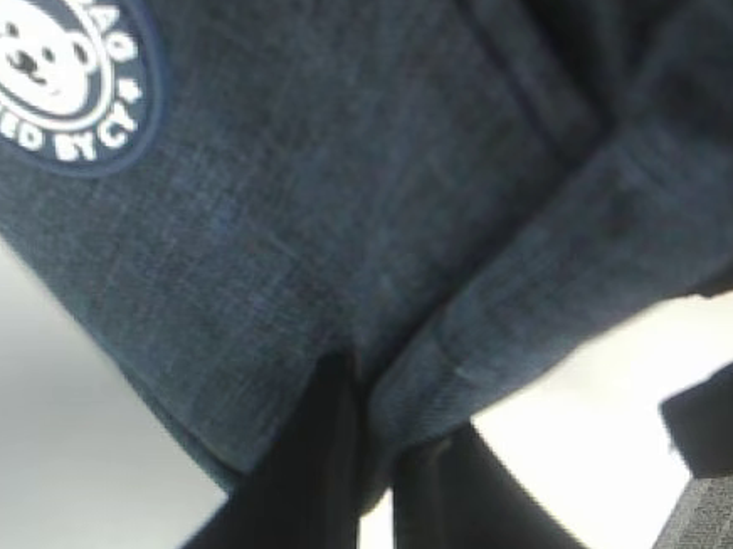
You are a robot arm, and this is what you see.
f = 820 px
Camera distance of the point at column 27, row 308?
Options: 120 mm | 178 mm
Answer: 178 mm
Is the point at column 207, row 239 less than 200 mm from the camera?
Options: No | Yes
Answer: Yes
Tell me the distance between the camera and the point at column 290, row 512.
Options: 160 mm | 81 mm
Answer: 81 mm
